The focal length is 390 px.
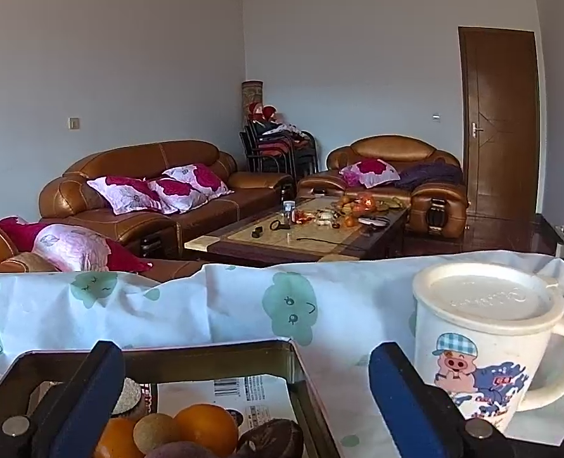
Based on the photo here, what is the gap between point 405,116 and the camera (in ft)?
13.163

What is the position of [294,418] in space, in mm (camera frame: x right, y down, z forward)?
(10, 125, 238)

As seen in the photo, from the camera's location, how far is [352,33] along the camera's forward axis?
401.4 centimetres

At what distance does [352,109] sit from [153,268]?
3.334m

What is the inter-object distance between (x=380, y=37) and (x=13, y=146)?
376.9 cm

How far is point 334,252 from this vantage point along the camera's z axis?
5.167 ft

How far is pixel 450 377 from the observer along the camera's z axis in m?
0.192

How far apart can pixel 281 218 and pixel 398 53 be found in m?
2.896

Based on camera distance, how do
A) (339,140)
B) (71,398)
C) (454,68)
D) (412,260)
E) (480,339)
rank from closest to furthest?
(71,398) → (480,339) → (412,260) → (454,68) → (339,140)

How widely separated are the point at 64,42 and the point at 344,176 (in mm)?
2688

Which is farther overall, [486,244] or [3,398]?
[486,244]

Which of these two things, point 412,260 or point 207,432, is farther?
point 412,260

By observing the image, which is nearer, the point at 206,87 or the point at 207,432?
the point at 207,432

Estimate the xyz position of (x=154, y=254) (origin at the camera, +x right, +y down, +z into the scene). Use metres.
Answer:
(-0.732, 0.148, 2.155)

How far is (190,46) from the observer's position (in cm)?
367.0

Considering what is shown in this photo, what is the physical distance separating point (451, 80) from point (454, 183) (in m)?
1.322

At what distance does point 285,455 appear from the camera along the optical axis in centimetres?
17.5

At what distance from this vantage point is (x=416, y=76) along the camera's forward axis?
152.37 inches

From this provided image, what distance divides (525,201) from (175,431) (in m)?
4.505

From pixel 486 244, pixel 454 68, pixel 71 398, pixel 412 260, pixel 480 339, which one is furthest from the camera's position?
pixel 454 68

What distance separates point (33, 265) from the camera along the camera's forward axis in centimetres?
103.8

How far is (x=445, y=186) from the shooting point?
3105 millimetres

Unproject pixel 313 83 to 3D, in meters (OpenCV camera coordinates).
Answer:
(0.387, -1.687, 4.317)
